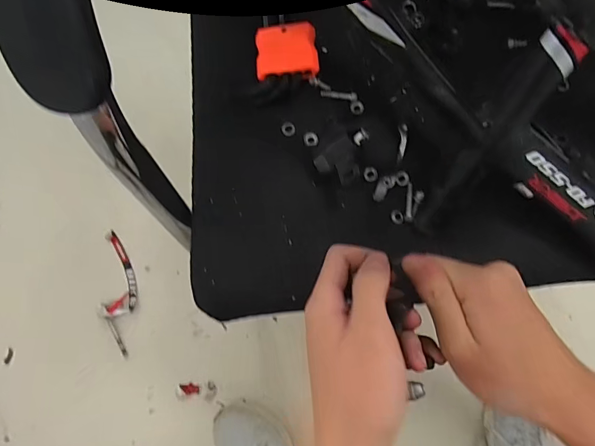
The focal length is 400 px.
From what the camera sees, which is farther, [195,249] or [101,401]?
[101,401]

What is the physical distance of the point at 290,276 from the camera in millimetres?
331

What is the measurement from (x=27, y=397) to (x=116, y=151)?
2.433 ft

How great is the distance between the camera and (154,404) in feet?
2.463

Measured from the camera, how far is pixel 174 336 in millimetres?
767

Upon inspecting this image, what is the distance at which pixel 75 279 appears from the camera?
2.663 feet

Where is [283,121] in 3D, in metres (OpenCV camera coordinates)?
(-0.012, -0.091, 0.357)

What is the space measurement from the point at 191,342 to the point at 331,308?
0.598 metres

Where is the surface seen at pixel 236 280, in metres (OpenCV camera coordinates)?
(-0.052, 0.048, 0.343)

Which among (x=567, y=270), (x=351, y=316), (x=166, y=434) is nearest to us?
(x=351, y=316)

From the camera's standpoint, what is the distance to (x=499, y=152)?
29.2 centimetres

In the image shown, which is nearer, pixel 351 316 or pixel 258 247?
pixel 351 316

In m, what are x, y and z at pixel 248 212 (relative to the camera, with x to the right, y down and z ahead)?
(-0.040, -0.009, 0.337)

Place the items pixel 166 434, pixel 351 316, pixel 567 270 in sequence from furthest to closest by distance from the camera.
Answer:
pixel 166 434
pixel 567 270
pixel 351 316

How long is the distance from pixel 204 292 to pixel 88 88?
0.633 ft

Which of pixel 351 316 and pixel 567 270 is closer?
pixel 351 316

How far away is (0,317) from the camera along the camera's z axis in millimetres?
790

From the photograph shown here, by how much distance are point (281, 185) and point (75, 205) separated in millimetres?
654

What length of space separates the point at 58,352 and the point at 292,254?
683 mm

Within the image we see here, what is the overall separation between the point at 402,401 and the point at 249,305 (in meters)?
0.170

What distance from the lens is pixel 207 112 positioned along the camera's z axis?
1.238 ft

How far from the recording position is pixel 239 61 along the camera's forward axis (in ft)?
1.233

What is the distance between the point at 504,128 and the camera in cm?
28.4
